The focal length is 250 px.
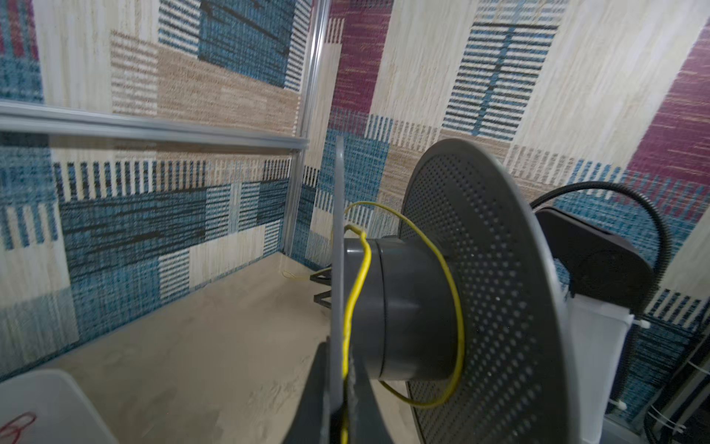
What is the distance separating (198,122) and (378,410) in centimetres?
61.7

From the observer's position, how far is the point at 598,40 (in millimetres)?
473

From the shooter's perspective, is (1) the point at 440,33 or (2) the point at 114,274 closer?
(2) the point at 114,274

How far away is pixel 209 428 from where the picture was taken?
0.383 m

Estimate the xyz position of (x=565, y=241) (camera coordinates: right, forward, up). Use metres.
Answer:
(0.277, 0.305, -0.030)

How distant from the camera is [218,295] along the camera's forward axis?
2.101 ft

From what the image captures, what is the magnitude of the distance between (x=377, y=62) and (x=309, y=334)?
0.683 metres

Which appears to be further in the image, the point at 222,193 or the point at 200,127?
the point at 222,193

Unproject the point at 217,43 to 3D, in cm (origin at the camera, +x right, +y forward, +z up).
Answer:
(-25.4, 51.3, 32.9)

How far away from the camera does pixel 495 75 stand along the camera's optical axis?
557 millimetres

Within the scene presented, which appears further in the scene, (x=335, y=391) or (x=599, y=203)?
(x=599, y=203)

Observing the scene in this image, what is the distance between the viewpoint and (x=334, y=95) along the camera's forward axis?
2.488 feet

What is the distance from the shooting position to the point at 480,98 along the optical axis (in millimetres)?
579

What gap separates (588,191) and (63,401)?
3.158 feet

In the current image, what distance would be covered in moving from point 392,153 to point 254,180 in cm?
40.8

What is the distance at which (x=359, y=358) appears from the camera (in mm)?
85

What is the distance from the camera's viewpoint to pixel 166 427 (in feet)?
1.221

